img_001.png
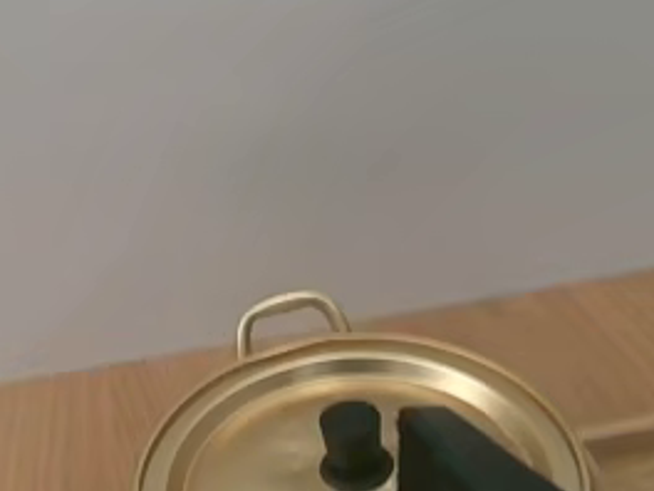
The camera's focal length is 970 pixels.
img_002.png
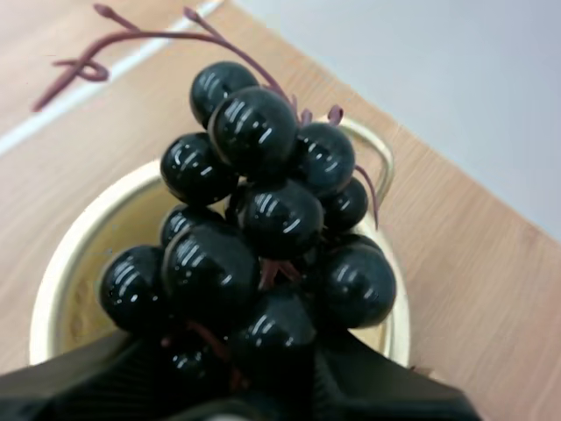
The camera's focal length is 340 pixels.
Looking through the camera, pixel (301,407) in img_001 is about 16 in away.
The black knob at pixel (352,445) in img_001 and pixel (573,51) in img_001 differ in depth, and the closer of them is the black knob at pixel (352,445) in img_001.
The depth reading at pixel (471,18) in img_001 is 20 in.
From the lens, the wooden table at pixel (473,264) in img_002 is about 9 in away.
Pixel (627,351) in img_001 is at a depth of 21 in.
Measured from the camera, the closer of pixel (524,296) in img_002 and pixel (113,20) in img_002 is pixel (524,296) in img_002.
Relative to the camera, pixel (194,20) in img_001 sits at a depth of 19 in.
